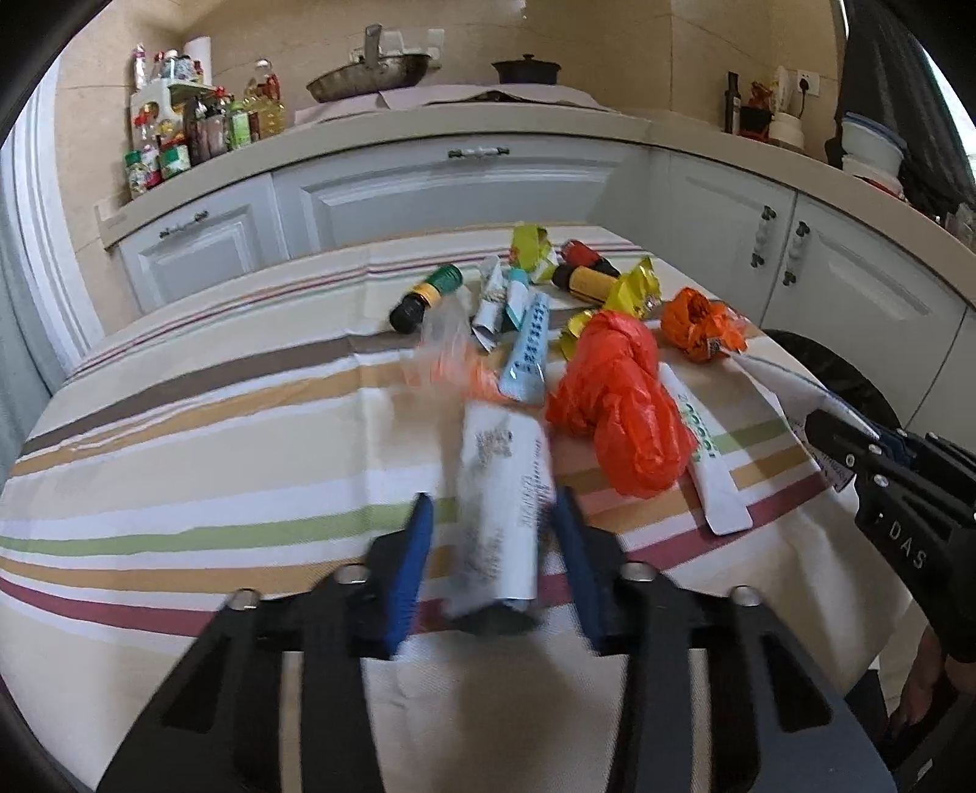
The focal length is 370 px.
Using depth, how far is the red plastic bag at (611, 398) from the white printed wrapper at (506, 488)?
4.9 centimetres.
